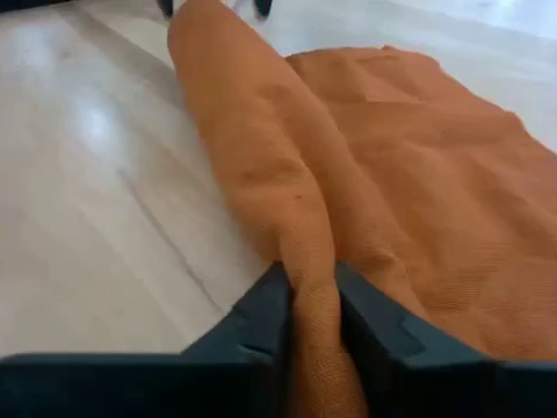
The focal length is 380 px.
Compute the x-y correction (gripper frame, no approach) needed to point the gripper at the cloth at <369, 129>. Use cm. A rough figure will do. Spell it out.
right by three centimetres and up by three centimetres

